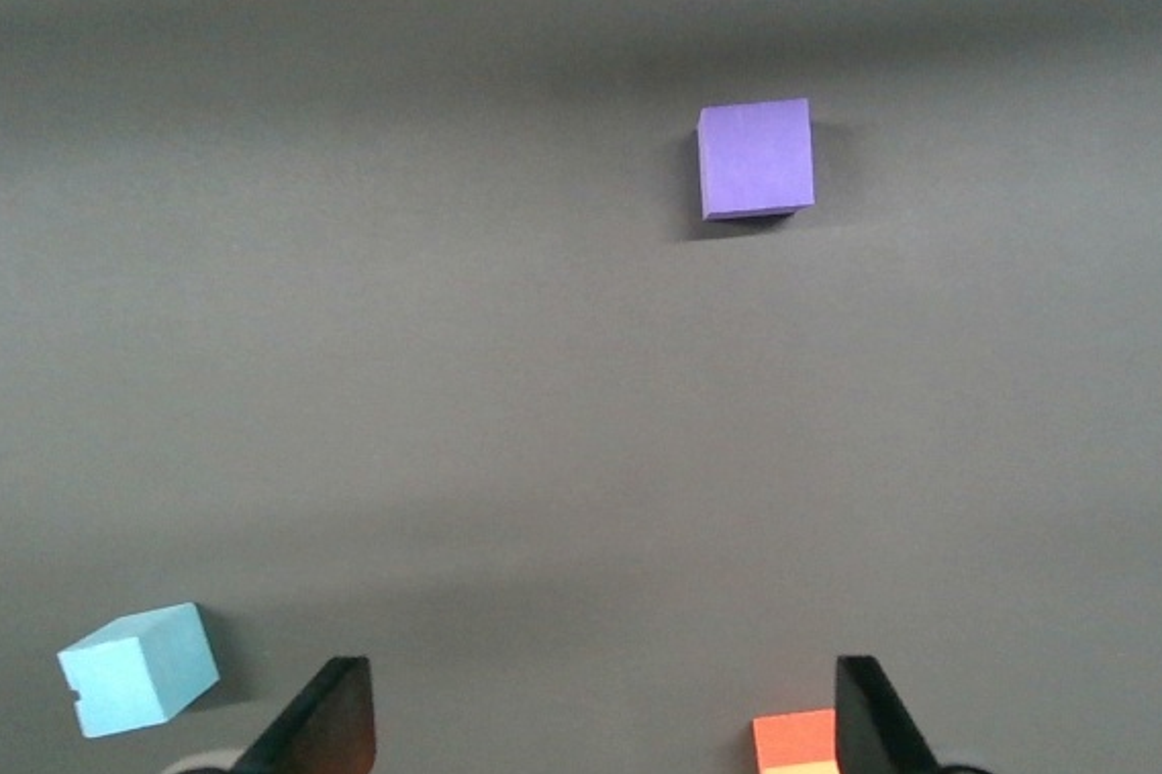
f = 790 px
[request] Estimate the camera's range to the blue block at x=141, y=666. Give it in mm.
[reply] I'd say 514 millimeters.
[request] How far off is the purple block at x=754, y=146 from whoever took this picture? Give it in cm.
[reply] It's about 45.1 centimeters away.
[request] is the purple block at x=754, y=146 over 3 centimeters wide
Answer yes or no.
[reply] yes
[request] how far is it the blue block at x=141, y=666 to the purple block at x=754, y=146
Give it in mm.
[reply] The distance is about 511 millimeters.
